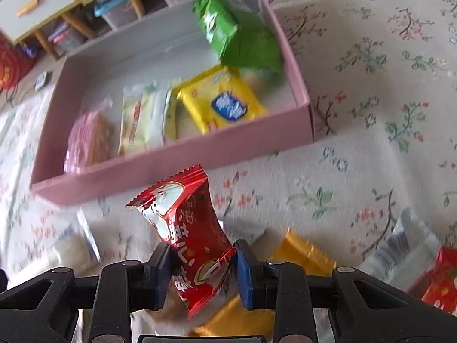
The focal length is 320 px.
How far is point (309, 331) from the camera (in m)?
0.060
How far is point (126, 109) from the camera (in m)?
0.308
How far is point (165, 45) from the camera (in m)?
0.368
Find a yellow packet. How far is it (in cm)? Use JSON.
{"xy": [217, 98], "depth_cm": 26.2}
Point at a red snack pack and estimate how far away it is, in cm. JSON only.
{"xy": [176, 205], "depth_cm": 13.4}
